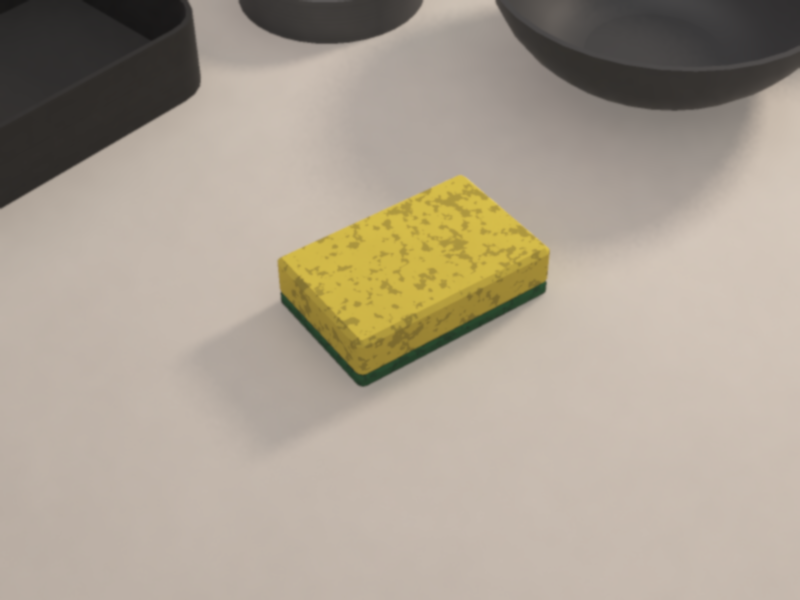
The sponge seen at (412, 278) is how far from the camera? Answer: 0.522 m.
How much distance separates the camera from the point at (167, 212)? Answer: 0.588 m.
From the camera, how far is the point at (5, 83)? Answer: 0.651 m.
Give me the range from the camera to the point at (331, 278). Answer: 0.523 m.
I want the one farther from the camera, the point at (334, 252) or the point at (424, 154). Answer: The point at (424, 154).
Tell me how far it is between the sponge seen at (412, 278) and the point at (651, 154). Answer: 0.154 m.
